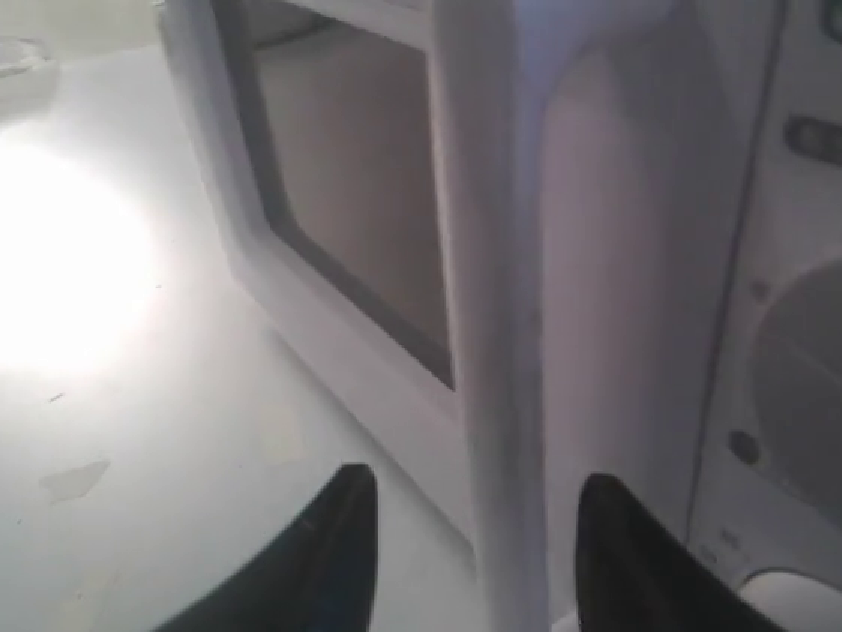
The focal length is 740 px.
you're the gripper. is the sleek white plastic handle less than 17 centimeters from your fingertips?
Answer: yes
